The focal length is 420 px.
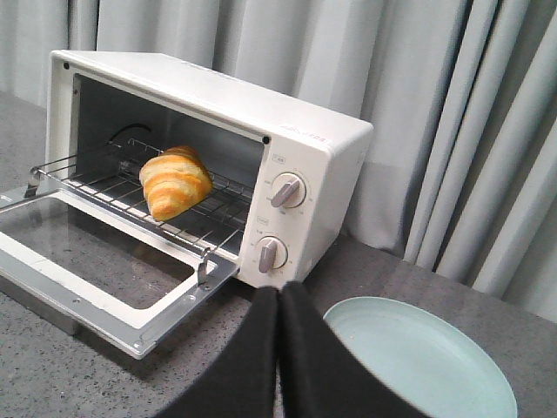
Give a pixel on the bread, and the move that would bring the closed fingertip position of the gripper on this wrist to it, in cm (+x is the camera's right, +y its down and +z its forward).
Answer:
(176,182), offset (-12.2, -5.2, 37.2)

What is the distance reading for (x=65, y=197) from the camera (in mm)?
538

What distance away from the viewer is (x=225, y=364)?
2.96 inches

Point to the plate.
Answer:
[418,357]

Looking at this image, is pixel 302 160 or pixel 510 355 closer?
pixel 302 160

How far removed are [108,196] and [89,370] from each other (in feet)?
0.833

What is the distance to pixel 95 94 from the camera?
0.563m

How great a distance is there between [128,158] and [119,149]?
0.075ft

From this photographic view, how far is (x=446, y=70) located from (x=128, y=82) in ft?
1.452

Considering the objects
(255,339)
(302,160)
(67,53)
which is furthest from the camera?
(67,53)

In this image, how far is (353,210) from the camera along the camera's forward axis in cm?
76.0

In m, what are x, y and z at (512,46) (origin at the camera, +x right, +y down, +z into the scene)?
(0.315, -0.210, 0.588)

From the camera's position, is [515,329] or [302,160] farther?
[515,329]

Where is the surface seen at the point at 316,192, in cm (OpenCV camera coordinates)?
(3.5, -0.7, 42.8)

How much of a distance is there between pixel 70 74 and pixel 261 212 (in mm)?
291

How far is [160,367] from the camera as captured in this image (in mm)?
386

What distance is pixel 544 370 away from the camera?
1.725 ft

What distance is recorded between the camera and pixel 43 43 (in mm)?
875

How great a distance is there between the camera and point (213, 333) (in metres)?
0.441
